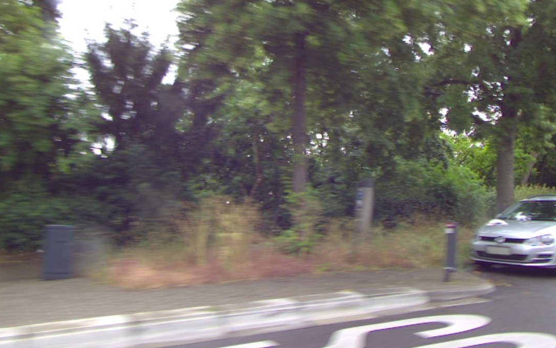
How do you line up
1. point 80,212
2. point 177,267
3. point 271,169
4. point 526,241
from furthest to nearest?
point 271,169, point 80,212, point 526,241, point 177,267

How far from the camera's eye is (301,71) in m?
10.0

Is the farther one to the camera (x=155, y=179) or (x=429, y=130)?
(x=429, y=130)

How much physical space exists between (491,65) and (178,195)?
859 centimetres

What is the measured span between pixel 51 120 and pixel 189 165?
147 inches

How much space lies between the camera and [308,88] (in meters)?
12.2

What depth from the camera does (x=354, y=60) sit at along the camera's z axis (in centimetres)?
843

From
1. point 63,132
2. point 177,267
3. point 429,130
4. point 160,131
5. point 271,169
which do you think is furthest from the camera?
point 429,130

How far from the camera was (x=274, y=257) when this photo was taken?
8.63 m

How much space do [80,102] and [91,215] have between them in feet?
7.55

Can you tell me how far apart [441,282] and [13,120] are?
27.7 ft

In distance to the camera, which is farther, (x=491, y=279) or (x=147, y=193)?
(x=147, y=193)

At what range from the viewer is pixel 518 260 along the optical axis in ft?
32.2

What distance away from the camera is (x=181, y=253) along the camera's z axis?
8.62 m

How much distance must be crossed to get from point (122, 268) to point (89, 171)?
4.32m

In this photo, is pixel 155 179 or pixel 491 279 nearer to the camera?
pixel 491 279

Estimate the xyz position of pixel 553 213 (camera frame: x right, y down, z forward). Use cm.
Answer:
(535, 75, 1040)

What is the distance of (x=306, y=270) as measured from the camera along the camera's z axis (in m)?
8.43

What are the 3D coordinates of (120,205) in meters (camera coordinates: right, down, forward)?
(-3.59, 0.68, 11.37)

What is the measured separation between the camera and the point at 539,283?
8389mm

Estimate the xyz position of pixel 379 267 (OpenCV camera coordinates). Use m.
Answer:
(1.71, 1.53, 8.80)

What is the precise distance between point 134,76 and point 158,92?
4.36 feet

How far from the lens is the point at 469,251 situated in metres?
10.6
